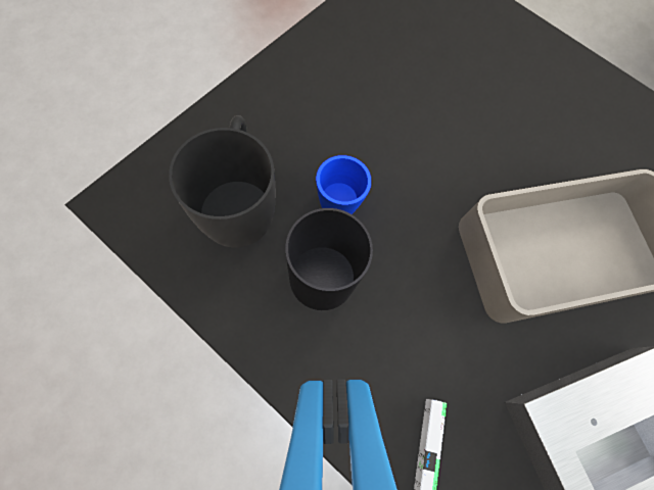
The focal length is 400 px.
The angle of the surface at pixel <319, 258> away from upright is 90°.
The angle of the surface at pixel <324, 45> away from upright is 90°.
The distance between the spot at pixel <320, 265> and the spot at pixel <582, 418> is 263 mm.
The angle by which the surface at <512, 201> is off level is 90°.
